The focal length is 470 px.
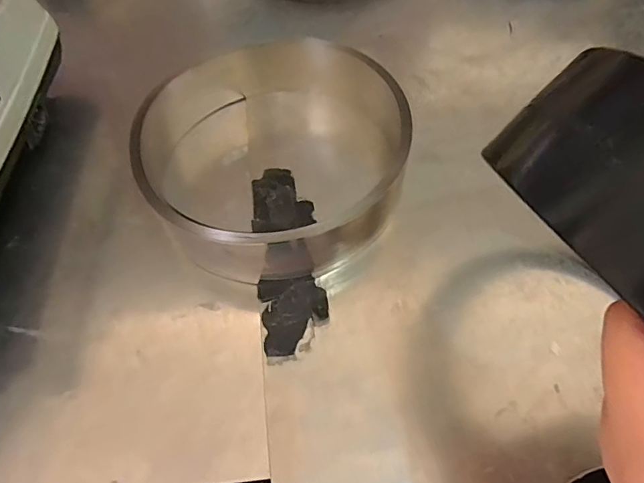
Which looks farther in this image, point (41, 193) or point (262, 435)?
point (41, 193)

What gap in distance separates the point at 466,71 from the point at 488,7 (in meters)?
0.104

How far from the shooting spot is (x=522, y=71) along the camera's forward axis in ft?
1.262

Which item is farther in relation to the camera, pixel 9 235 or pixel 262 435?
pixel 9 235

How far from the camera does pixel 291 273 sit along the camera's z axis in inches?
11.28

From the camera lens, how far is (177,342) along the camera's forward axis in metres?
0.273

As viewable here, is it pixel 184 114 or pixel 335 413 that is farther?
pixel 184 114

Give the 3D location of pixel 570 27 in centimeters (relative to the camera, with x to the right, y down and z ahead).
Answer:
(22.0, -19.0, 42.1)

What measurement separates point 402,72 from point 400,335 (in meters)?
0.235

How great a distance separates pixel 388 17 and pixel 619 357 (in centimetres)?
39.3

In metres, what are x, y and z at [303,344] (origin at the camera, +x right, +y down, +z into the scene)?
(-0.010, 0.058, 0.266)

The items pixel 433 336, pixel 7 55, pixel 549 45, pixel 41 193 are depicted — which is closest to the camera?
pixel 433 336

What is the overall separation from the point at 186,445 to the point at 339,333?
100 mm

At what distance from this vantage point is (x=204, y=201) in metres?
0.325

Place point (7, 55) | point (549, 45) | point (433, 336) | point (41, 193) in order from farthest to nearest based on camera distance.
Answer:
point (549, 45)
point (41, 193)
point (7, 55)
point (433, 336)

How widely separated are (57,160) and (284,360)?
0.244 m

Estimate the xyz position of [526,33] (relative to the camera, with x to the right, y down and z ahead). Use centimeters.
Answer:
(18.0, -18.3, 41.9)

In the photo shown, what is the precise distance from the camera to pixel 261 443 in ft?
0.788

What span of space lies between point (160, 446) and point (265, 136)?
8.56 inches

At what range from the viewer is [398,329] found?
10.60 inches

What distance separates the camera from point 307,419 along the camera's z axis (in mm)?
243

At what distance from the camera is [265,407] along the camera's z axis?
250 mm

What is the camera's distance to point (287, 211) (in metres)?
0.317
